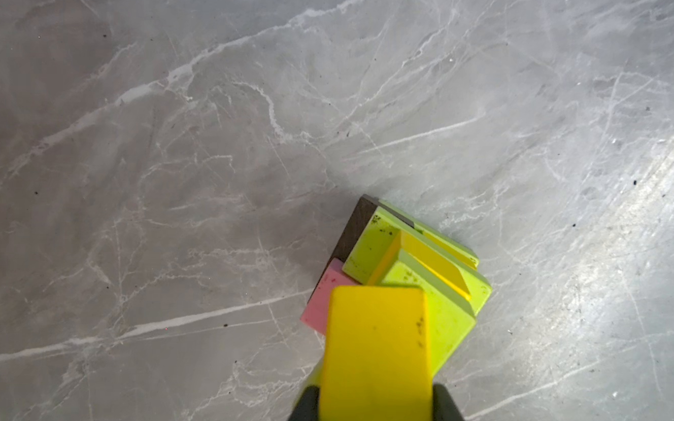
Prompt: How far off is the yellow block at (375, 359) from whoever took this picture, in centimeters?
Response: 8.9 cm

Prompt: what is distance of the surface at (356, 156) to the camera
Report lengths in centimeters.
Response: 18.8 cm

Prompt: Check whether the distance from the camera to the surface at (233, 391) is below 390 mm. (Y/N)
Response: Y

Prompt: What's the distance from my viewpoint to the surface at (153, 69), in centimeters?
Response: 20.4 cm

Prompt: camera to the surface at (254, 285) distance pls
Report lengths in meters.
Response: 0.212 m

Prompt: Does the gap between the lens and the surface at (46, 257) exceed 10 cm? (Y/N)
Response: Y

